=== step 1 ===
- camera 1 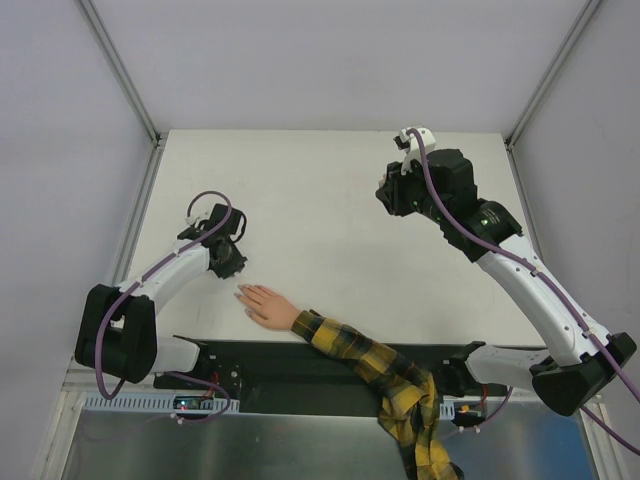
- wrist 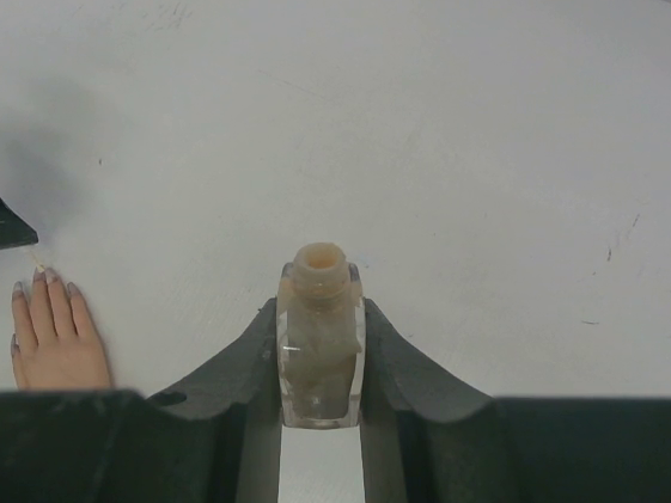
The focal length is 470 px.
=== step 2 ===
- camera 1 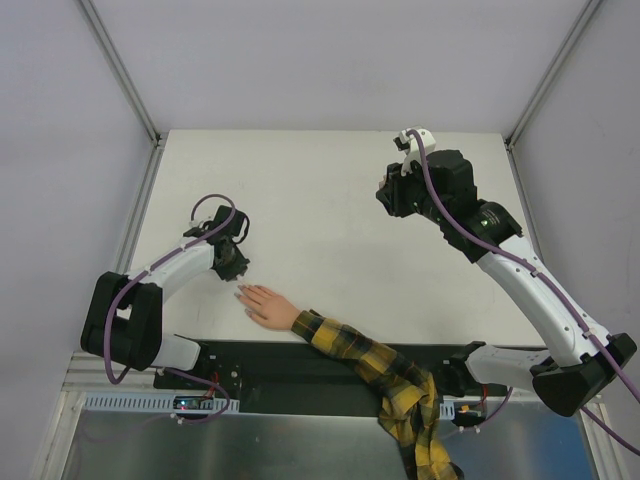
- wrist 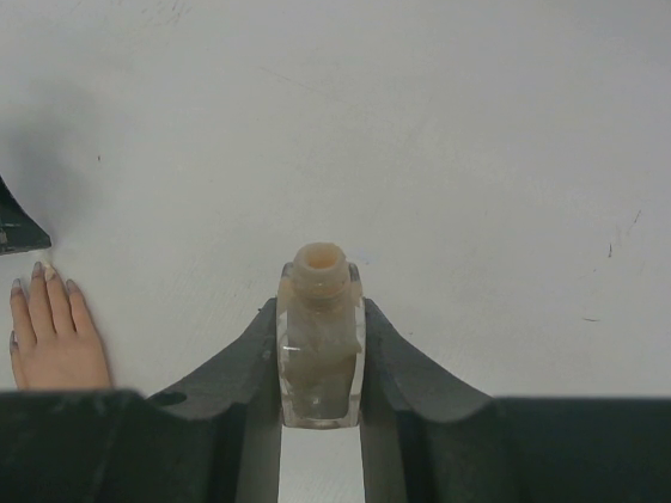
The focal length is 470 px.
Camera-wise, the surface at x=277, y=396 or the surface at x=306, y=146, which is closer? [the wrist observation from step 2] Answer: The surface at x=277, y=396
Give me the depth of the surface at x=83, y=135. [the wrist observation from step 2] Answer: 51.5 centimetres
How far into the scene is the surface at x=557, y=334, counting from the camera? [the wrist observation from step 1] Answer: 42.0 centimetres
